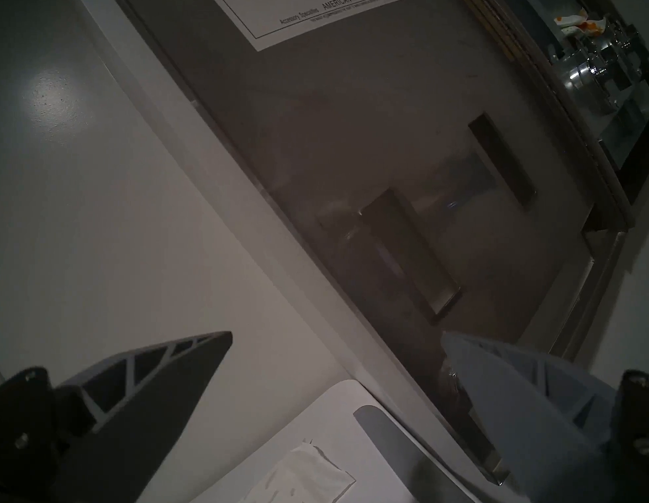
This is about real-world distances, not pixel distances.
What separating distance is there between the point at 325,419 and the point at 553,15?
0.623 meters

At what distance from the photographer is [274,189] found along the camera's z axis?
17.3cm

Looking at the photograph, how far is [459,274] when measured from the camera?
0.208 metres

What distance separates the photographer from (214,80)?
0.562 feet

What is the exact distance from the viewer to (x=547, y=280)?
0.242 metres

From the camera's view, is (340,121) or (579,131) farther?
(579,131)

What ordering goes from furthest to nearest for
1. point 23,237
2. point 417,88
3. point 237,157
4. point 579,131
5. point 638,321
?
point 23,237
point 638,321
point 579,131
point 417,88
point 237,157

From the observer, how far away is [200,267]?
48.8 cm

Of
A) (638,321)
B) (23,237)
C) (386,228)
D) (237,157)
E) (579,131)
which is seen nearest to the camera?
(237,157)

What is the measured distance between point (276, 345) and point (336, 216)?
372 mm

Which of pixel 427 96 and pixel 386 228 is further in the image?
pixel 427 96

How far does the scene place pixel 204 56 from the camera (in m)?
0.171

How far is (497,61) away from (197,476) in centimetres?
67.3

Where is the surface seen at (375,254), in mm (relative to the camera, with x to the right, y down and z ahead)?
(30, 2, 188)

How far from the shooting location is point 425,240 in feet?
0.666

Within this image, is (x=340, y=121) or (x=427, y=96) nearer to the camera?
(x=340, y=121)

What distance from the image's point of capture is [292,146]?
7.13 inches

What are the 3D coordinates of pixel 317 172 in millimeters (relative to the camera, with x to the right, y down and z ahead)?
(-4, -45, 184)

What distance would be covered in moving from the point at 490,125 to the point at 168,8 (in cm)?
24.6

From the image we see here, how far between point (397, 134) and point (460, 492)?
10.37 inches

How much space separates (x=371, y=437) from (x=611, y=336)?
319 millimetres

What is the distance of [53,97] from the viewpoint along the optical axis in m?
0.447

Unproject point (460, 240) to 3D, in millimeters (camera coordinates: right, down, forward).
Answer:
(93, -7, 214)
